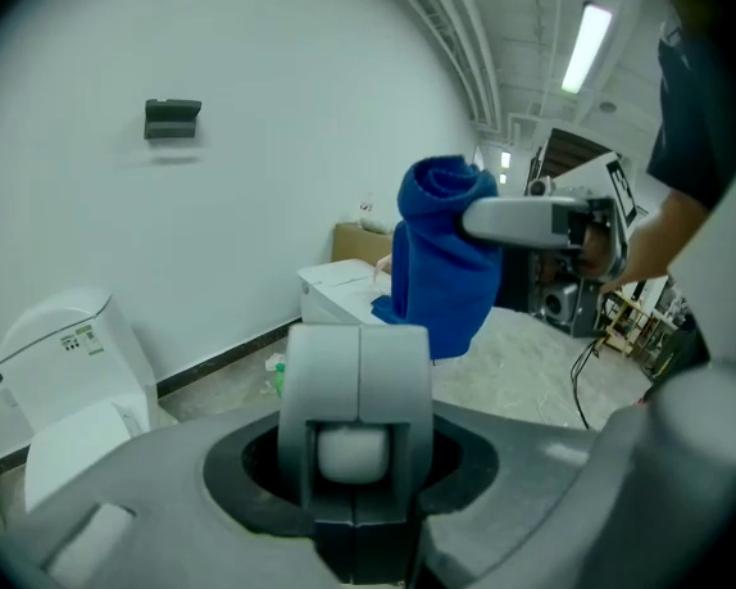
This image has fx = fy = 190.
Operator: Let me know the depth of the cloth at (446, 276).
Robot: approximately 12.4 cm
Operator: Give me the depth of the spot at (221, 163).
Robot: approximately 50.3 cm
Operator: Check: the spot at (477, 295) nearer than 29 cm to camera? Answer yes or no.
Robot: yes
